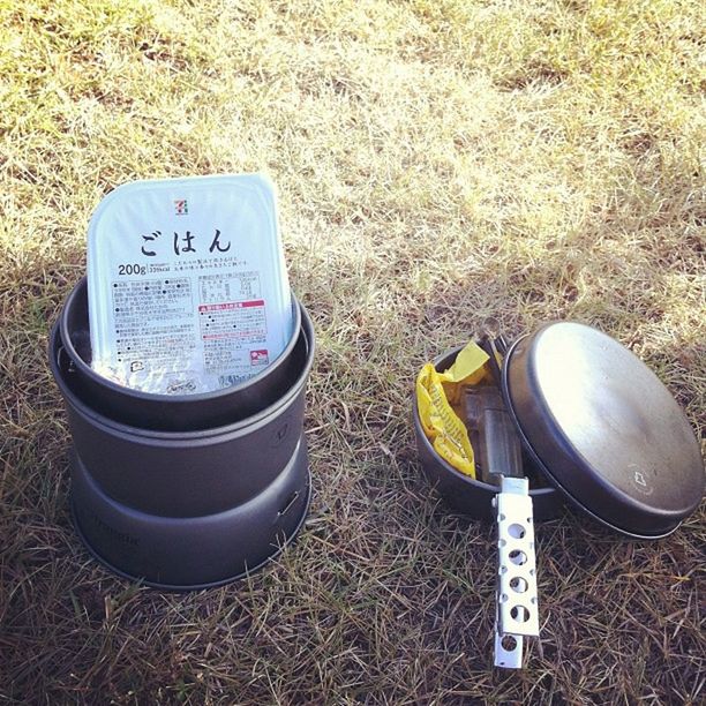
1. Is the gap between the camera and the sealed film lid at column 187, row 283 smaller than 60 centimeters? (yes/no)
No
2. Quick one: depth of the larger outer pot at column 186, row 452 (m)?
0.723 meters
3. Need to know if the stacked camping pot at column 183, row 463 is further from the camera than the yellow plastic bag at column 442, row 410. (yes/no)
No
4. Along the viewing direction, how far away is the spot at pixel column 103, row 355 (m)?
0.752 meters
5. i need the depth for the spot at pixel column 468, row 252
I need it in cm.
109.8 centimeters
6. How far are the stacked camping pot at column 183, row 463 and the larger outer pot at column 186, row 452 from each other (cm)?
1.2 centimeters
